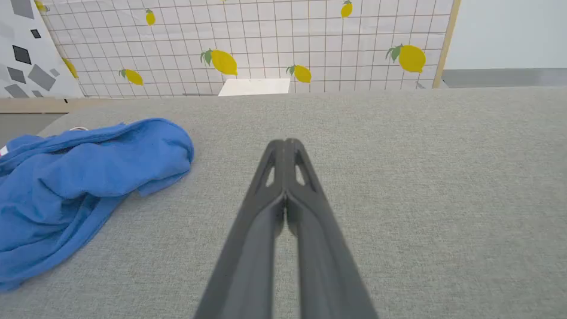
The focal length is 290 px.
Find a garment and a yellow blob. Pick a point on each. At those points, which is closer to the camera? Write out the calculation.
Garment: pixel (58, 179), depth: about 22.8 cm
Yellow blob: pixel (215, 58), depth: about 93.5 cm
Depths: 22.8 < 93.5
Closer to the camera: garment
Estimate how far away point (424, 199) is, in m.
0.253
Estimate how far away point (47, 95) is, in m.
1.097
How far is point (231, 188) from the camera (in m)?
0.281
